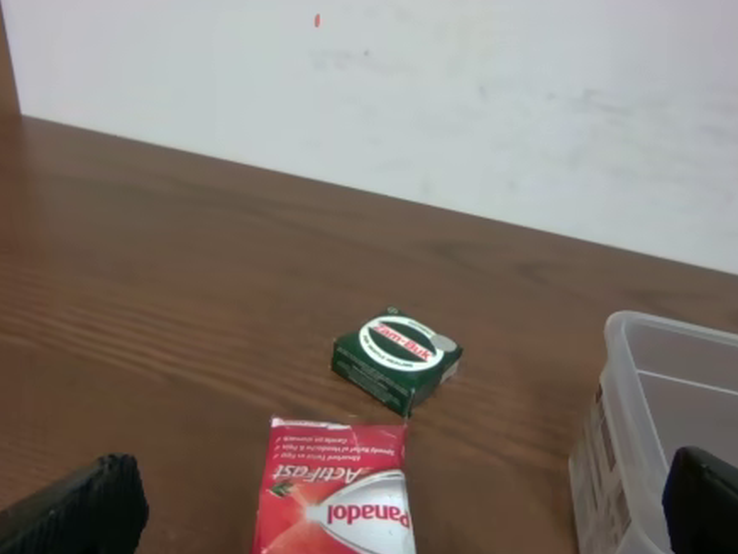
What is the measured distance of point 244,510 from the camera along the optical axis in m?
0.270

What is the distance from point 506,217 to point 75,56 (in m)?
0.515

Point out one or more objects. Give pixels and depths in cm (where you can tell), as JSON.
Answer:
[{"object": "small green box", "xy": [396, 358], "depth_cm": 34.2}, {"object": "red Panadol box", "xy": [337, 520]}, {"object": "white wall", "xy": [525, 95], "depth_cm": 54.2}]

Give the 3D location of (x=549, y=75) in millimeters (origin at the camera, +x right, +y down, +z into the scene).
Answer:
(175, -196, 528)

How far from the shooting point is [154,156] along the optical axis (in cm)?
63.2

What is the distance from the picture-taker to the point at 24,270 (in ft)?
1.361

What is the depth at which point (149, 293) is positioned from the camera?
0.411 m

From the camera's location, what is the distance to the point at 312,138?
0.614 m

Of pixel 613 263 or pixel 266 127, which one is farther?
pixel 266 127

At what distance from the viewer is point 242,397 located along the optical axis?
33.4cm

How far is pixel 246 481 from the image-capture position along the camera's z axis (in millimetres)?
284

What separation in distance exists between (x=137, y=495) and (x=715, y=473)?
0.094m

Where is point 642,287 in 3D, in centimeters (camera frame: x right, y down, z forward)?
(26.8, 1.0, 52.7)

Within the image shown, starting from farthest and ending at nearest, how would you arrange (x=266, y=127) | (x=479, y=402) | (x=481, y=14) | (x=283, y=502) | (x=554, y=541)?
1. (x=266, y=127)
2. (x=481, y=14)
3. (x=479, y=402)
4. (x=554, y=541)
5. (x=283, y=502)

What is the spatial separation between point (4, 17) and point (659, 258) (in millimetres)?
770

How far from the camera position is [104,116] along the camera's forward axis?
657mm

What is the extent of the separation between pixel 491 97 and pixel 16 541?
553 millimetres

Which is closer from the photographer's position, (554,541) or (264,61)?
(554,541)
